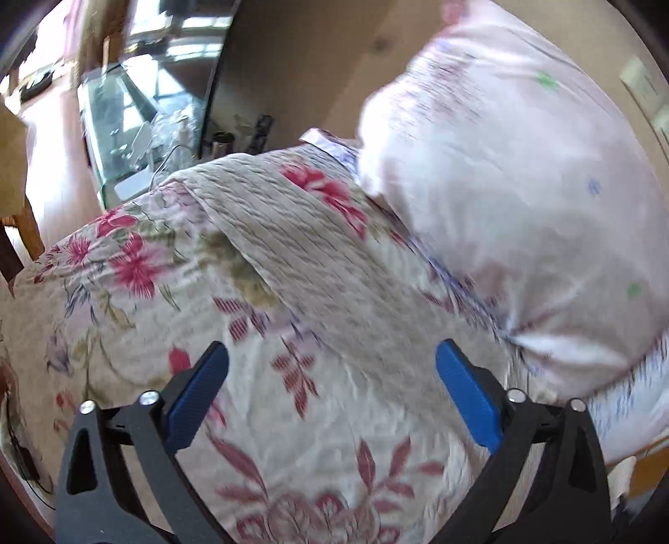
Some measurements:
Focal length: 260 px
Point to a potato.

This photo doesn't show any potato.

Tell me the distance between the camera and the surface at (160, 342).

Approx. 13.1 cm.

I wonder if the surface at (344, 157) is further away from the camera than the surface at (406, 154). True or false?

True.

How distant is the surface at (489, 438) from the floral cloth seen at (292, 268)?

Approx. 17.9 cm.

